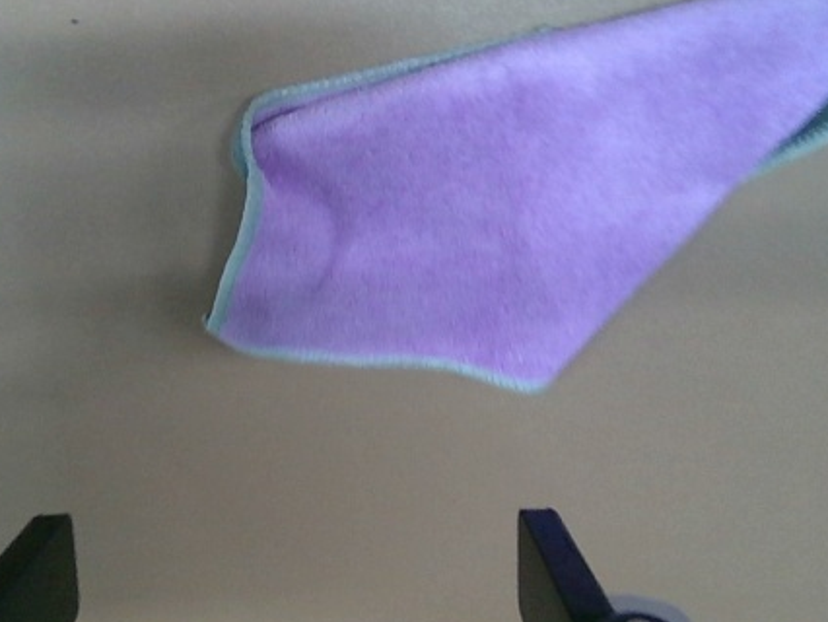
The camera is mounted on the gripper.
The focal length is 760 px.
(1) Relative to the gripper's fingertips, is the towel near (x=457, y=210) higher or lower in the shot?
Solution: higher
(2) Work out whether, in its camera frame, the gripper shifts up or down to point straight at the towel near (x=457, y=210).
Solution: up
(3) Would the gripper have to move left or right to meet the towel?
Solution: right
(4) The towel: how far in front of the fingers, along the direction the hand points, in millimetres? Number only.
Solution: 136
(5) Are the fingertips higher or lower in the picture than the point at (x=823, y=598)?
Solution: higher
